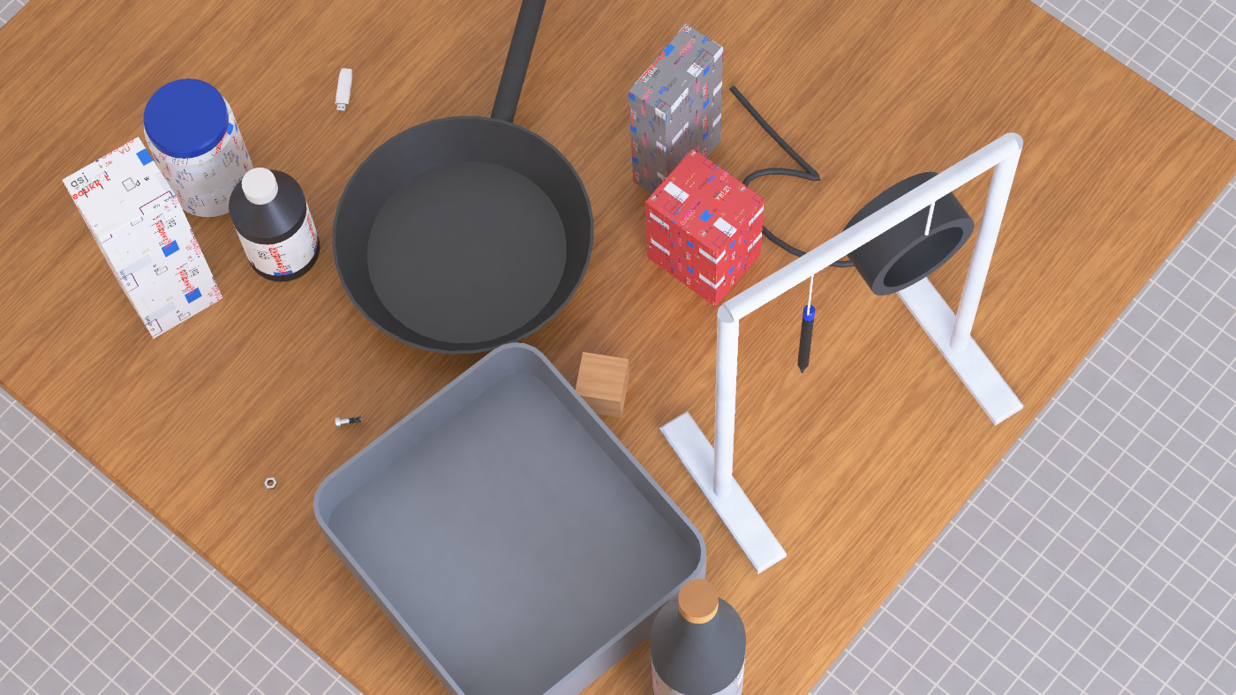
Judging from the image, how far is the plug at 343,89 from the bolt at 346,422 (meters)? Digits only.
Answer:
0.34
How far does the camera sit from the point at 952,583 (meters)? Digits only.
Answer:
3.04
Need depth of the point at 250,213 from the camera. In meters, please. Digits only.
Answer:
2.16
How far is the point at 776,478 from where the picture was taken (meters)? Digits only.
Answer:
2.17
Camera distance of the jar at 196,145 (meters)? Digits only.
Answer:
2.16
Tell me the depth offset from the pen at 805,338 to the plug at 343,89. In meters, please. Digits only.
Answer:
0.39
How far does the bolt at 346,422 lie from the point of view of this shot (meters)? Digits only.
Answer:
2.19
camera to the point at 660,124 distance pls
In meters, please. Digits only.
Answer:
2.13
